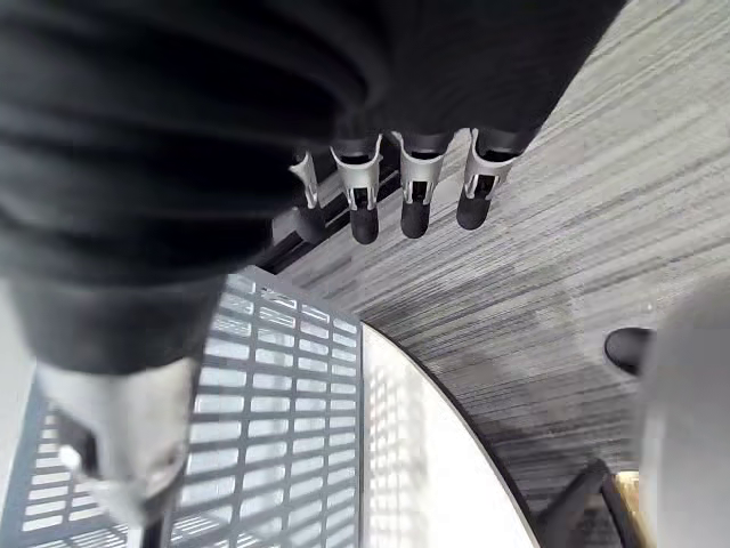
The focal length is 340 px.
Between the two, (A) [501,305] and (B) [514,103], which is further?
(A) [501,305]

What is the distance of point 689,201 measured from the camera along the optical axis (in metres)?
0.54

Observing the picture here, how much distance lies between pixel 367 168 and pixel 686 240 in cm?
63.3

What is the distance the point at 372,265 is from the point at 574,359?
48.3 cm

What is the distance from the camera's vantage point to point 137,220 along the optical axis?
0.178ft

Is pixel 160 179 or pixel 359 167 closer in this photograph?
pixel 160 179

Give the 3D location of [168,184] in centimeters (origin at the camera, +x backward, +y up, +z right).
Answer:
(-5.3, 1.6, -2.9)

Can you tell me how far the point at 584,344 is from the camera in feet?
1.89

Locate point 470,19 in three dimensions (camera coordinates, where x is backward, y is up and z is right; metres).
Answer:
(-0.055, 0.043, 0.018)

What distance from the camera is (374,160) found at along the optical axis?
0.14 meters

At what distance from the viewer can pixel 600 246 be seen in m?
0.60

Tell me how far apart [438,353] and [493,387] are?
12.6 centimetres

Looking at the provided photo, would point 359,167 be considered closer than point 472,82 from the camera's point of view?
No

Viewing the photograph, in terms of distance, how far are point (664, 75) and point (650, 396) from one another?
0.73m

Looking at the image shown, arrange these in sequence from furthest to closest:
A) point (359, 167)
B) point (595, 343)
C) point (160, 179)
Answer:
point (595, 343) > point (359, 167) > point (160, 179)

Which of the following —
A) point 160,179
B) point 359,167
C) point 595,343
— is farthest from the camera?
point 595,343

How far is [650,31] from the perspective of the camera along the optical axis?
61.5 cm

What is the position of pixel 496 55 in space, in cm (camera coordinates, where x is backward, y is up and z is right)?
(-6.1, 4.1, 2.5)

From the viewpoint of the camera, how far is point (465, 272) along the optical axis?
0.73 metres

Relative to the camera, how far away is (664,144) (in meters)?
0.57

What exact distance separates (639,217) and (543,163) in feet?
0.66

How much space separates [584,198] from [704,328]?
0.58 metres

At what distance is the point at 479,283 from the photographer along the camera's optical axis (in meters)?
0.71
